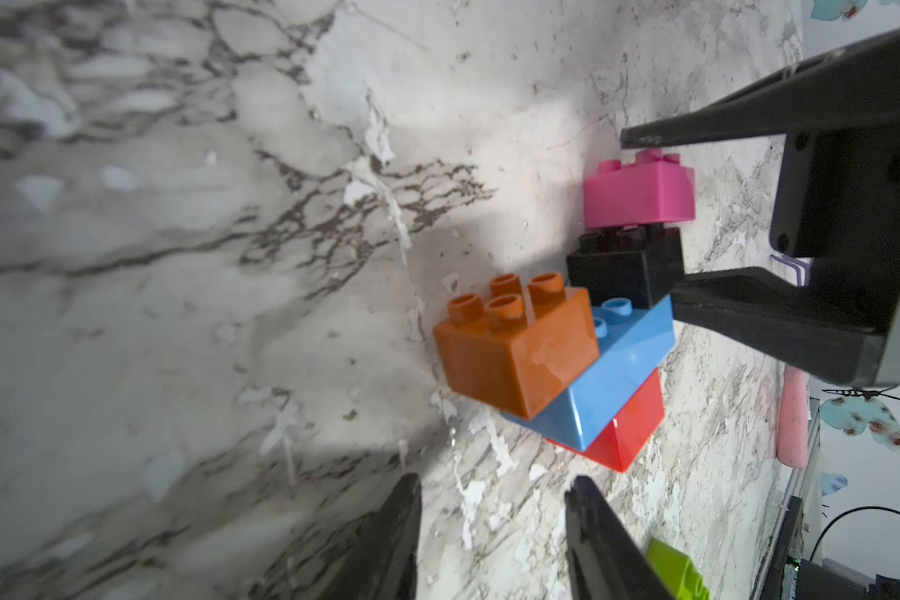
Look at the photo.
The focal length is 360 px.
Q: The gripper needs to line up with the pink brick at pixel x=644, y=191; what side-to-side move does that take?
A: 5.2 cm to the right
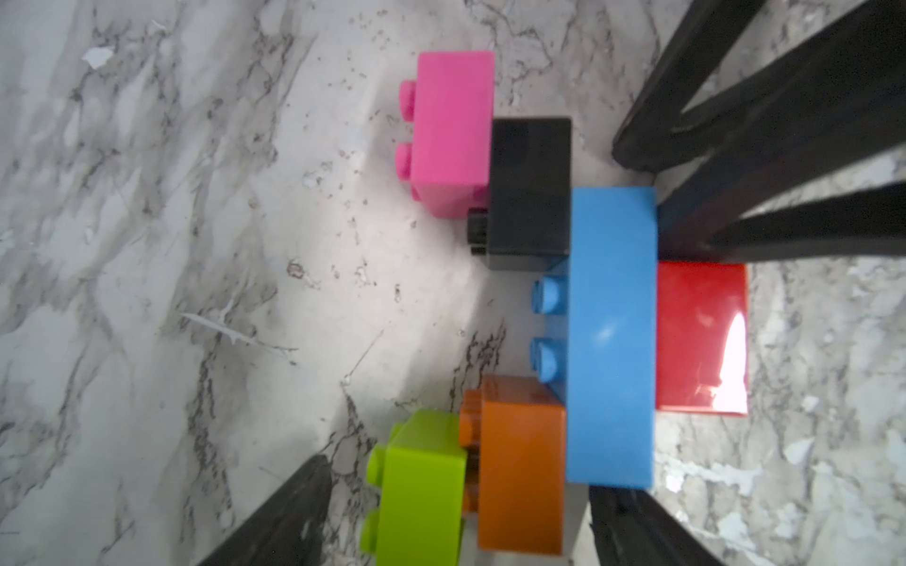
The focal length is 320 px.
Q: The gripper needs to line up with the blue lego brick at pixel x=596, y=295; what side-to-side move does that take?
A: 3.1 cm to the right
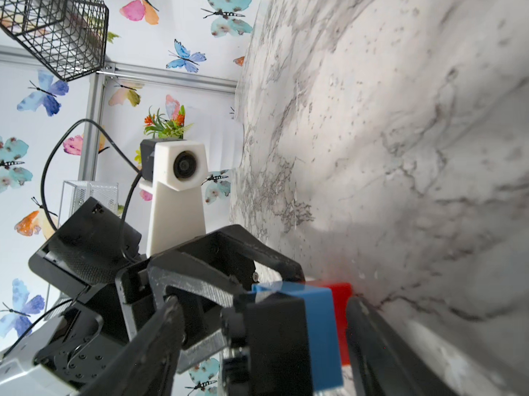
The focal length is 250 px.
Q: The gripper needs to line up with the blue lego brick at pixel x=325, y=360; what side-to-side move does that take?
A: 2.4 cm to the right
